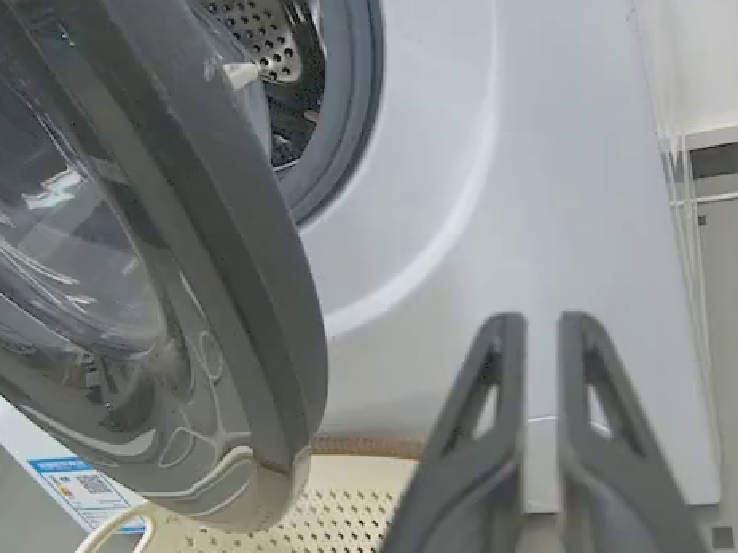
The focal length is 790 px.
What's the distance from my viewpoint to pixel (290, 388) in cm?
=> 27.2
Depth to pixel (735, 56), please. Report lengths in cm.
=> 86.7
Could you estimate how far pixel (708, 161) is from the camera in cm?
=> 93.5
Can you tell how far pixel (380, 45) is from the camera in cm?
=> 44.0
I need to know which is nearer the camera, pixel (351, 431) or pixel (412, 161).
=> pixel (412, 161)
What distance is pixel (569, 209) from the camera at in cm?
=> 44.1
